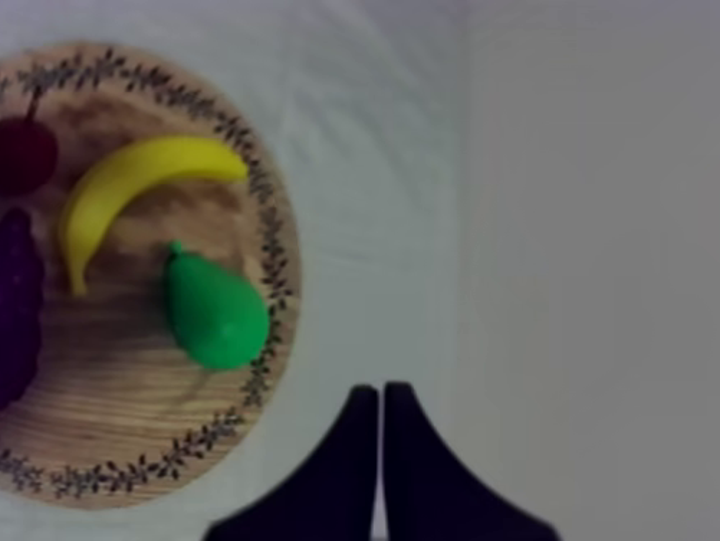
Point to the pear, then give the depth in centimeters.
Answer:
[214, 310], 33.0 centimeters

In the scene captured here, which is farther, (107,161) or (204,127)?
(204,127)

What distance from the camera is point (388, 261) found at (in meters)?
0.50

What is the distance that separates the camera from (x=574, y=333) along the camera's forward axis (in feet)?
1.58

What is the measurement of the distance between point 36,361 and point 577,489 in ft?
1.48

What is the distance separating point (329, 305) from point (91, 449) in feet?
0.73

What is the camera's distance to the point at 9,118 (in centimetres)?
26.7

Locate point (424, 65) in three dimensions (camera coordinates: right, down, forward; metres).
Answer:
(0.063, -0.208, 0.537)

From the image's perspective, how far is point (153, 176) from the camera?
0.33 meters

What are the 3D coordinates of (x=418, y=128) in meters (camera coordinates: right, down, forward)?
(0.056, -0.138, 0.531)

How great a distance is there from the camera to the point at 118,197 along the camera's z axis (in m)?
0.32

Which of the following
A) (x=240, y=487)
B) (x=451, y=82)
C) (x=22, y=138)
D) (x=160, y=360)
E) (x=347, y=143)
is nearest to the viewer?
(x=22, y=138)

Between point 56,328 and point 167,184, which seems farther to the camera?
point 167,184

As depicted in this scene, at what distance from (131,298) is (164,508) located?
0.490 feet

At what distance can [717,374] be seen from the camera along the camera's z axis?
1.275 ft

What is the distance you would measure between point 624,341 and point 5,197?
48.7 centimetres

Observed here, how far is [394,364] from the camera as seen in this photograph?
50.3cm

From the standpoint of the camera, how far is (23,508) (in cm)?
28.8
